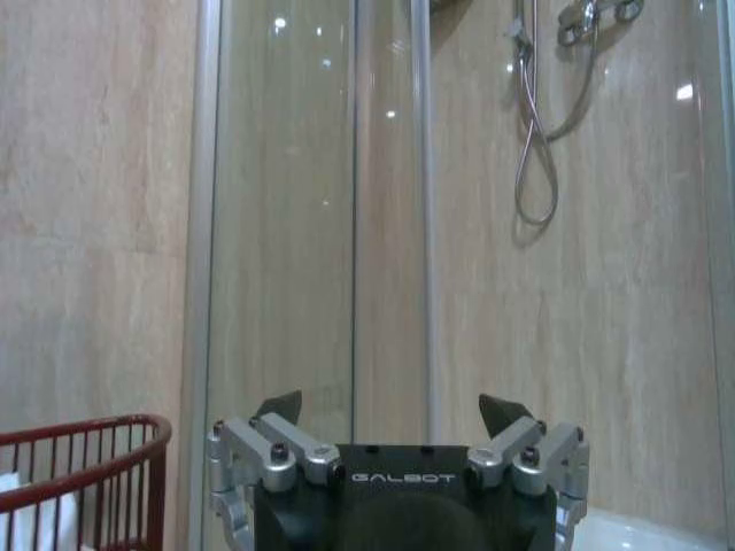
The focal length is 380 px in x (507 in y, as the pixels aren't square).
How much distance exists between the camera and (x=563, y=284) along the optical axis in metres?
1.098

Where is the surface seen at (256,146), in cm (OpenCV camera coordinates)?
(-25.1, -21.4, 79.8)

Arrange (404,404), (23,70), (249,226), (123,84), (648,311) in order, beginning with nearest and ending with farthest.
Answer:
(23,70)
(123,84)
(249,226)
(648,311)
(404,404)

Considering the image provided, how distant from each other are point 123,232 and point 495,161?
1.062 m

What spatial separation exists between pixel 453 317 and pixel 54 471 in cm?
105.6

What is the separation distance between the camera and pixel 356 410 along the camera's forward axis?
101.3 cm

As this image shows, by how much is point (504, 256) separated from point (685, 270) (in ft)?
1.481

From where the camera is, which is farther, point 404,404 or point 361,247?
point 404,404

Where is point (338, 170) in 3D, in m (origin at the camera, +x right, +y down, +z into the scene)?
(-0.099, -0.226, 1.029)

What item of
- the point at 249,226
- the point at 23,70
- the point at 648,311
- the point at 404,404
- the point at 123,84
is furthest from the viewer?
the point at 404,404

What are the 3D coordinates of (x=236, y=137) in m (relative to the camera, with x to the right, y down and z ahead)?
(-0.281, -0.217, 0.757)

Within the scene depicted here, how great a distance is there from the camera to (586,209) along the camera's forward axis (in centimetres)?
107.7

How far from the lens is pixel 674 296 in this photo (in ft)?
3.132

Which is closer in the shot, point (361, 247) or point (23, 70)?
point (23, 70)

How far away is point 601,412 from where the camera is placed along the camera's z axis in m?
1.021

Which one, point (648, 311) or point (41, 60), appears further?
point (648, 311)

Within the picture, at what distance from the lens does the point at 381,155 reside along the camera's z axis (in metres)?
1.185

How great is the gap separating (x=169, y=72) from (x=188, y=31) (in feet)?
0.279

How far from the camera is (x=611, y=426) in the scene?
1005 mm

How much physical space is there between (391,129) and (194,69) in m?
0.647

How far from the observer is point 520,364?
3.765 ft

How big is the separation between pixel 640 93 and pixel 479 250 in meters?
0.541

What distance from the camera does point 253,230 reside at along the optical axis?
787 mm
